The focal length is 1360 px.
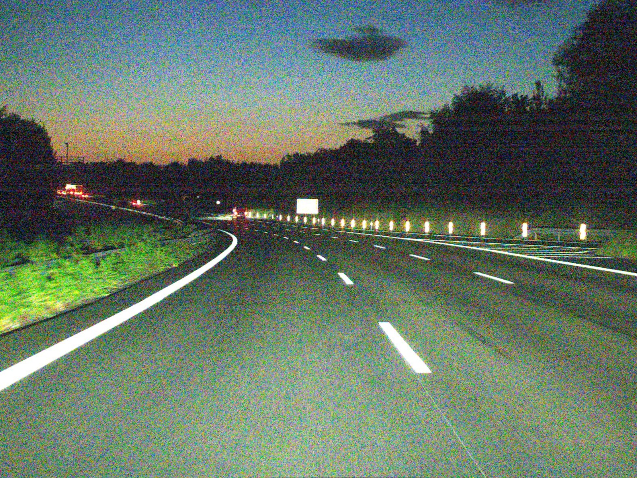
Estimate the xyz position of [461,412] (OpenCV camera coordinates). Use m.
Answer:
(1.12, 1.35, 10.70)

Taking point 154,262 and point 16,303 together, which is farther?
point 154,262

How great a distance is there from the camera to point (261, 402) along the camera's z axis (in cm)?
1124

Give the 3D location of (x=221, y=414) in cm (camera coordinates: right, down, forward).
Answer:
(-75, 134, 1048)

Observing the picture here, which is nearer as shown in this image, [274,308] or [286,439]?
[286,439]

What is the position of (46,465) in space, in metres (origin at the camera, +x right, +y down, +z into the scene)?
(-1.67, 1.38, 8.41)

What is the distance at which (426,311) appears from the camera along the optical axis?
21.8 m

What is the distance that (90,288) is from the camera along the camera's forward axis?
2550 cm

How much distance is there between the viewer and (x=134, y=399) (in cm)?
1138

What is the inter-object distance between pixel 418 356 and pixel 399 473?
6.77m

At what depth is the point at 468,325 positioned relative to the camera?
18977mm

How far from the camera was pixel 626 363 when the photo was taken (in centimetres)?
1449

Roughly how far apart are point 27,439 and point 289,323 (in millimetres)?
10378

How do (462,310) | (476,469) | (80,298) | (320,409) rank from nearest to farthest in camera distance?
(476,469)
(320,409)
(462,310)
(80,298)

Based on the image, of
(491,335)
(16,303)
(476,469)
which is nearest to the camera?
(476,469)

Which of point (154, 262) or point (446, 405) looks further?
point (154, 262)

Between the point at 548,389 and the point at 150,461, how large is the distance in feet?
15.5

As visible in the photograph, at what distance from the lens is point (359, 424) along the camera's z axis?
1008cm

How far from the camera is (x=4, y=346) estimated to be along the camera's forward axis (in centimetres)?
1586

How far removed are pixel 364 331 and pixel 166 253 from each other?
25448 millimetres

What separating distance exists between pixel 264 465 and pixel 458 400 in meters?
3.42

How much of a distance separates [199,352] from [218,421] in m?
5.03

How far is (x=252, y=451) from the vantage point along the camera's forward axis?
8831mm
